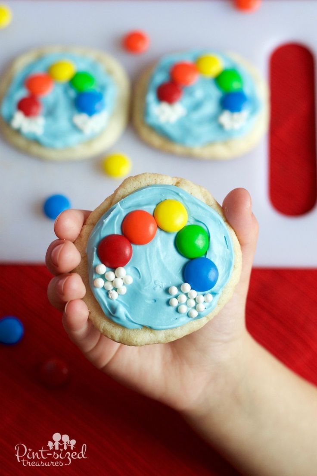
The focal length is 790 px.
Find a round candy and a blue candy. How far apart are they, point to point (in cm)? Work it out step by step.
Round candy: at (139, 227), depth: about 30.5 cm
Blue candy: at (201, 274), depth: about 30.2 cm
Difference in the image plane: about 3.0 cm
Depth difference = 30.5 - 30.2 = 0.3 cm
Total distance = sqrt(difference in the image plane^2 + depth difference^2) = sqrt(3.0^2 + 0.3^2) = 3.0 cm
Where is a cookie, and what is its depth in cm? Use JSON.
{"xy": [156, 260], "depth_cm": 30.7}
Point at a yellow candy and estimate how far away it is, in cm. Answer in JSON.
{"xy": [170, 215], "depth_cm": 30.6}
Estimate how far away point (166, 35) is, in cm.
45.7
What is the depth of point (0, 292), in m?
0.414
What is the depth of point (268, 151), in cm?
43.7
